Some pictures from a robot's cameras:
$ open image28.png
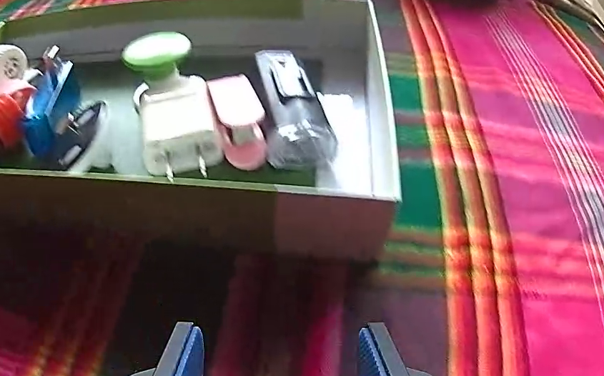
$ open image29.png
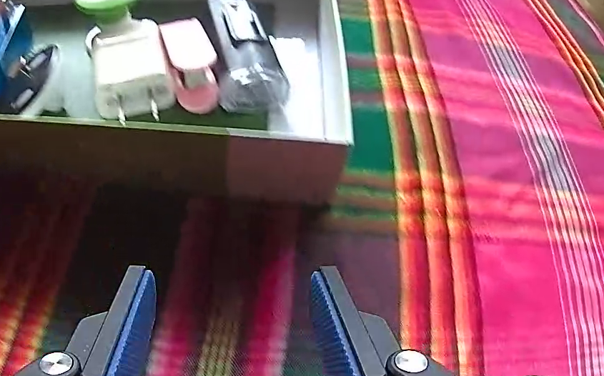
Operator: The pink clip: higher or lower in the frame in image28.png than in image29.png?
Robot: lower
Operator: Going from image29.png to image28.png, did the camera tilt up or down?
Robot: up
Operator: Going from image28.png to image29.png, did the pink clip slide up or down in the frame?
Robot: up
